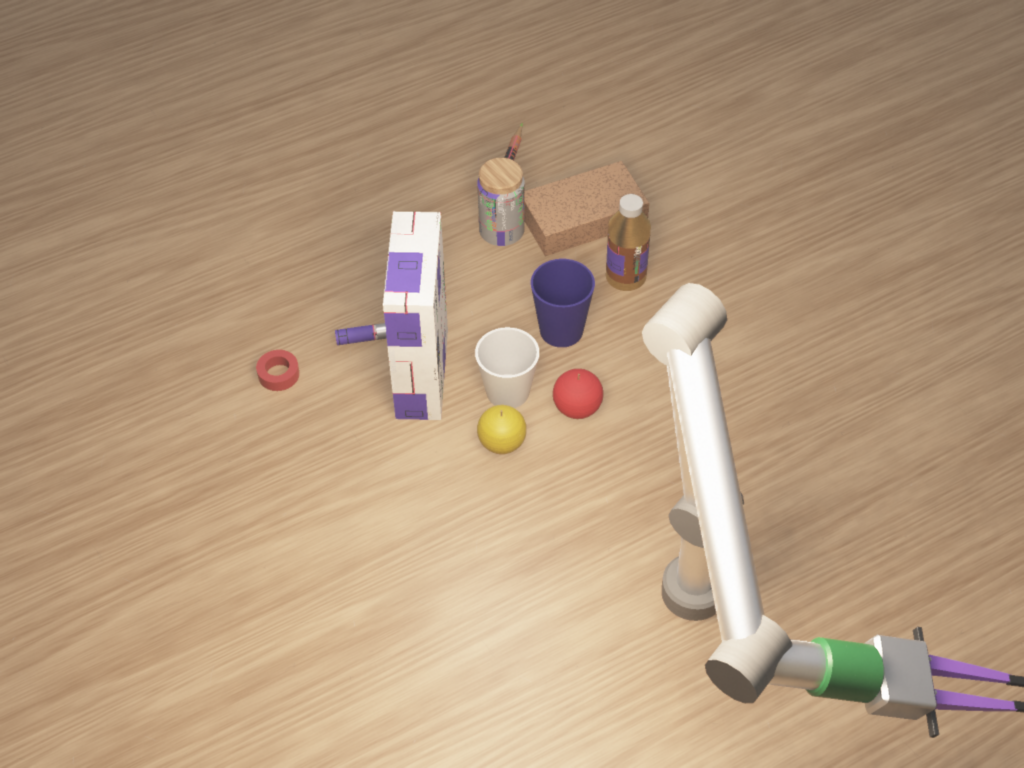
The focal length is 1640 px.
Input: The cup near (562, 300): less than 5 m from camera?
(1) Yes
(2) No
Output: 1
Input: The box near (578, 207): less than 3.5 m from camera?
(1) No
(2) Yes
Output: 2
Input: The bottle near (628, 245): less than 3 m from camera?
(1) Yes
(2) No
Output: 1
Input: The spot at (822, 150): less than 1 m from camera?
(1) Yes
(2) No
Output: 2
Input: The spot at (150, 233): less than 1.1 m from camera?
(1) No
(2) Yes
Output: 1
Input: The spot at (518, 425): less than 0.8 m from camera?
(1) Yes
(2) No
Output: 2
